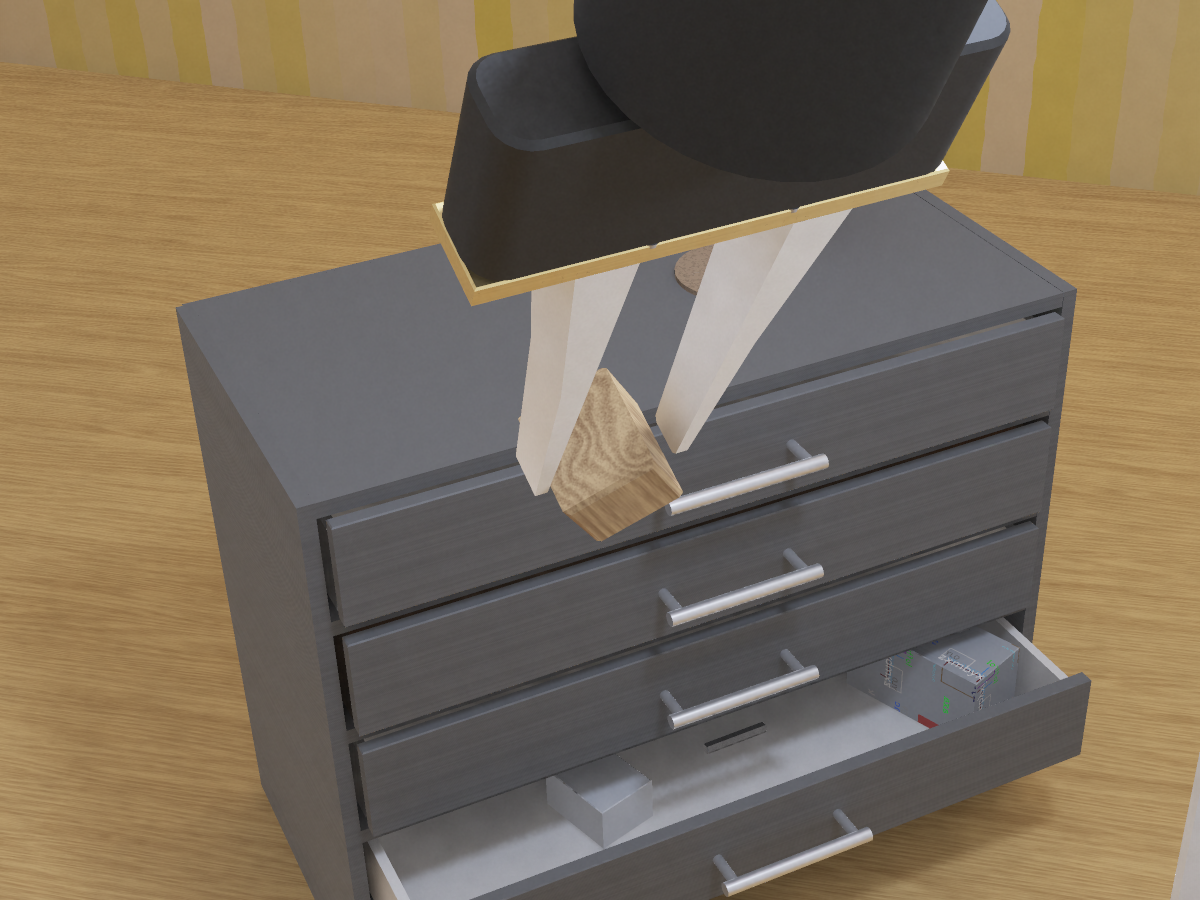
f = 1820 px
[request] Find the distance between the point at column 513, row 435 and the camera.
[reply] 122.5 cm
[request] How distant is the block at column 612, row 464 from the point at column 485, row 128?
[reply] 14.7 cm
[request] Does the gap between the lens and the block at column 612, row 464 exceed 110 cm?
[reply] no
